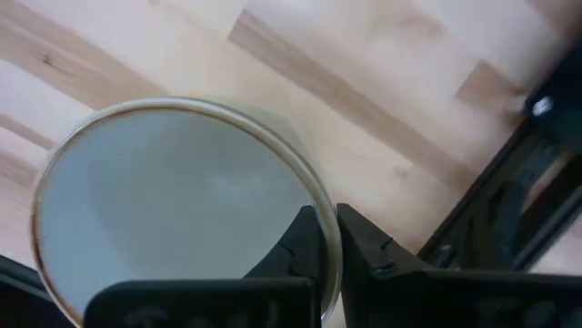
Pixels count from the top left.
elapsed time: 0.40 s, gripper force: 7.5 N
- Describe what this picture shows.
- A close-up view shows a pale, round, plate-like object with a tan rim, with black gripper parts at the edges of the frame and a light striped surface behind.
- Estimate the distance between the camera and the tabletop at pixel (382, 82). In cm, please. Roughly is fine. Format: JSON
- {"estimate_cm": 21}
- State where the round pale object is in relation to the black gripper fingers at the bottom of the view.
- next to the gripper fingers
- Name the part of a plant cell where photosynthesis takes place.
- Photosynthesis takes place in the chloroplasts.
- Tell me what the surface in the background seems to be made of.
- It seems to be made of wood.
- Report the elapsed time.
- The elapsed time is 0.40 s.
